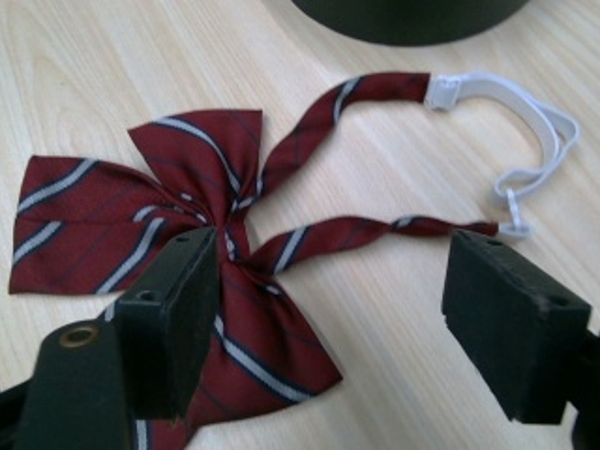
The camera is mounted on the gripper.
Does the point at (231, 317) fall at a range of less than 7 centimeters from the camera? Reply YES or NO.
NO
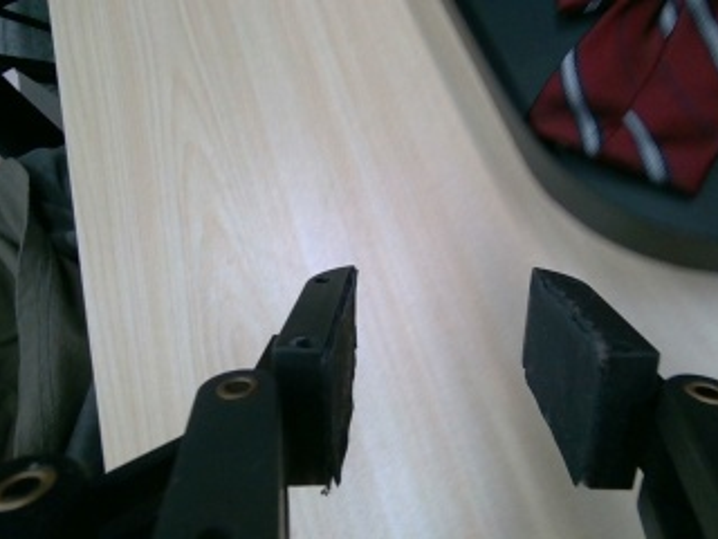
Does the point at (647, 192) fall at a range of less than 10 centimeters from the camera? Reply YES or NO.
NO
